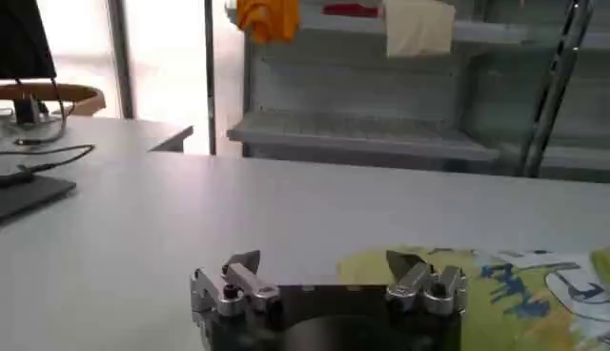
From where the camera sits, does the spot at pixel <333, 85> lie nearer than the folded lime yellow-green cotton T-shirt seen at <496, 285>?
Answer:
no
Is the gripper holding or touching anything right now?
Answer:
The gripper does not appear to be holding anything.
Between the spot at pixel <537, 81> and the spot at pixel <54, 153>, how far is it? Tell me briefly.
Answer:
That's roughly 116.3 centimeters.
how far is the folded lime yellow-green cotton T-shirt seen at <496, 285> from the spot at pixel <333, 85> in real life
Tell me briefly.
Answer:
Estimated: 120.8 centimeters.
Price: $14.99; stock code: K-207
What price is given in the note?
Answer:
$14.99
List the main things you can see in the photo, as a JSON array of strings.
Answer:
["robot gripper", "pale table", "yellow-green printed cloth", "grey shelves", "orange cloth", "cream cloth", "red item on the shelf", "dark monitor", "black cables"]
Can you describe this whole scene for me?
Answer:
A robot gripper points out over a pale table, with a colorful printed cloth lying at the lower right. A dark monitor and some cables sit on the left. Behind the table are empty-looking grey shelves with a few pieces of fabric draped at the top, next to a bright window or glass wall.
